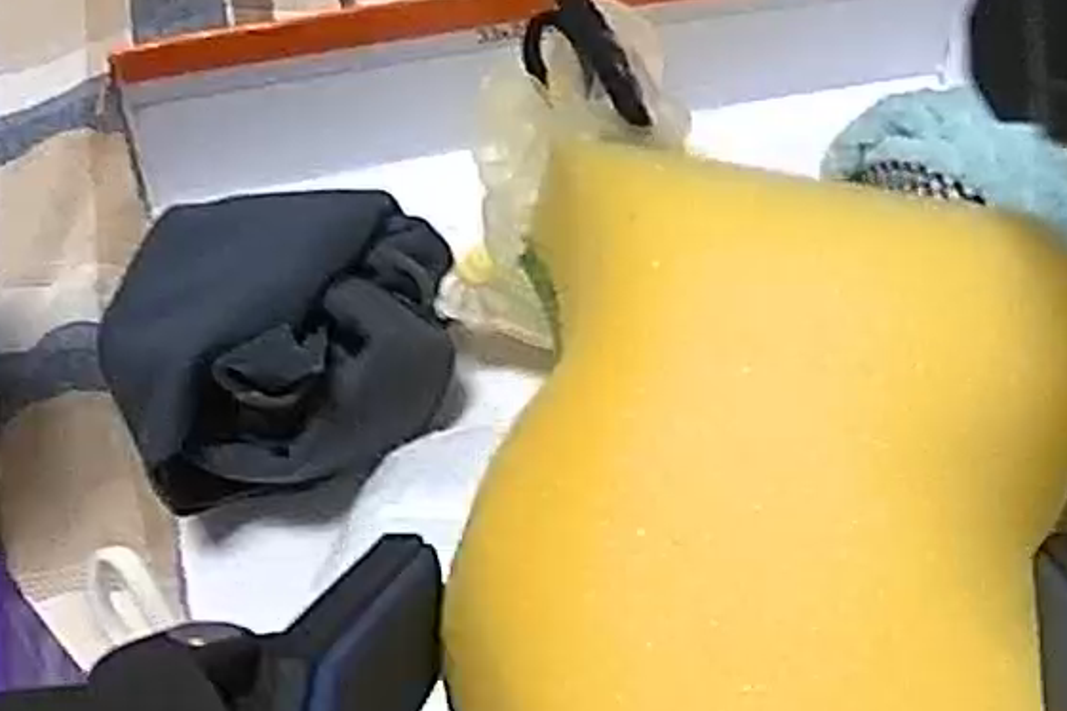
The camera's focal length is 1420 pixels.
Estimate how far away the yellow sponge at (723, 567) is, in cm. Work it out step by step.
Actual size ≈ 5.5 cm
Endpoints: (463, 540), (1031, 599)
Size in the image = √((1031 − 463)² + (599 − 540)²) = 571 px
Depth = focal length × actual size / size in the image = 1420 × 5.5 / 571 = 13.7 cm
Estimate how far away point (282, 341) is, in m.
0.26
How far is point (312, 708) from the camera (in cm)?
10.1
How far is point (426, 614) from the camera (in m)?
0.13
